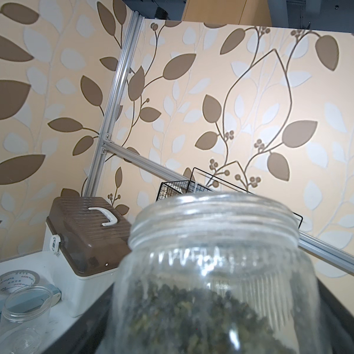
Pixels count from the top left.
The camera is separated from point [117, 160] by 95 cm.
As far as I can tell, point [73, 99] is 84 cm from the camera.
Looking through the camera, the tape roll seen at [16, 280] is about 69 cm away.
The estimated distance from the tape roll seen at [16, 280] to point [285, 213] is 84 cm.
Seen from the camera, point [344, 189] lies at a depth of 45 cm.
